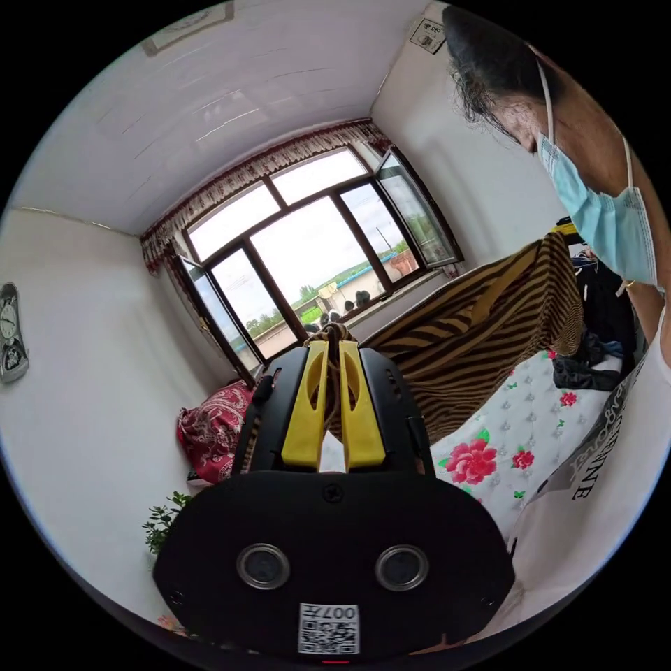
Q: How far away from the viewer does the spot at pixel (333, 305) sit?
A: Close to 2.13 m.
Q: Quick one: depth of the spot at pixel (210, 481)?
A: It's 0.88 m away.
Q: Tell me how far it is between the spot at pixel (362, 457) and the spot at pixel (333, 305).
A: My estimate is 2.11 m.
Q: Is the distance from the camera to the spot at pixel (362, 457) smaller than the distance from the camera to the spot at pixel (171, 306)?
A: yes
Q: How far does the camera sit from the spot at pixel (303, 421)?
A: Close to 0.07 m.
